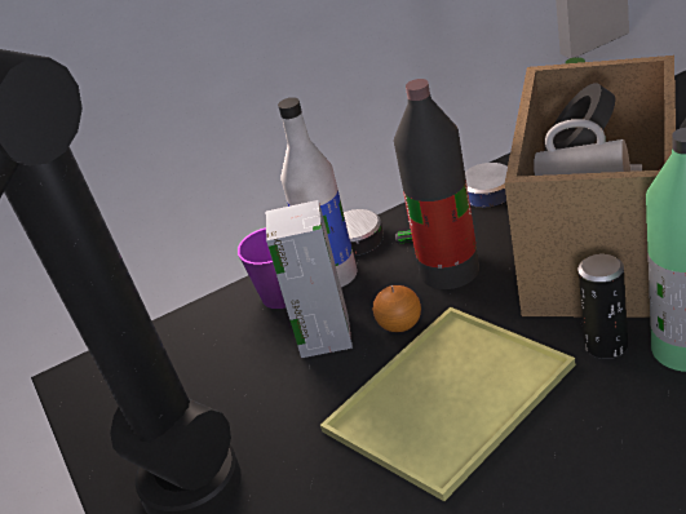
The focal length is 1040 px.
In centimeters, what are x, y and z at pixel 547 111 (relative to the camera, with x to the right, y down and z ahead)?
(30.0, -21.4, 156.6)

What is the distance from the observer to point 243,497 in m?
1.28

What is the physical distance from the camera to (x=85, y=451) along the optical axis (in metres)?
1.40

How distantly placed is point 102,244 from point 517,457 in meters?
0.55

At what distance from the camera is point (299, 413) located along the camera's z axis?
137.5 centimetres

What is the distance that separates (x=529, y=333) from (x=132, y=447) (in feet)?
1.79

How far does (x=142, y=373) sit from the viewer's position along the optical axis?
3.741 feet

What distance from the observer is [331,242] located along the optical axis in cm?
152.6

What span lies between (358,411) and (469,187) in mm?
467

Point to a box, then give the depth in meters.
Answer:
(308, 278), 1.382 meters

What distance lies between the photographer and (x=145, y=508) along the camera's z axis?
4.174ft

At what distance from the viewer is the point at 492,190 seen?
5.384 feet

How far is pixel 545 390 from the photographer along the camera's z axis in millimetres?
1313

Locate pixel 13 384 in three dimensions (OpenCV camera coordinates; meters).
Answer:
(-0.865, 0.335, 2.696)

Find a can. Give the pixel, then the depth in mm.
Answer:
(363,230), 1620 mm
